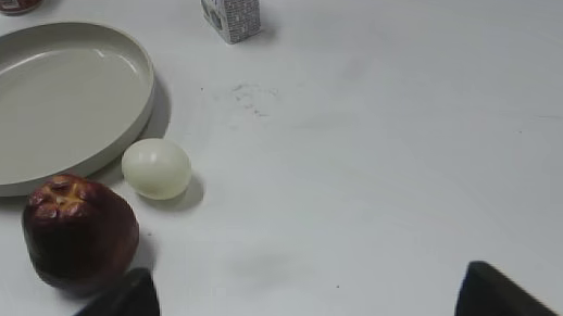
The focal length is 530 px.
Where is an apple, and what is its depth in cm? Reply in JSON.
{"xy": [79, 231], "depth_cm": 31.1}
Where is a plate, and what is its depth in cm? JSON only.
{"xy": [129, 119], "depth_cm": 45.0}
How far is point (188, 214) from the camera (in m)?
0.39
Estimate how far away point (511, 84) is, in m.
0.45
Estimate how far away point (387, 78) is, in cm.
46.6
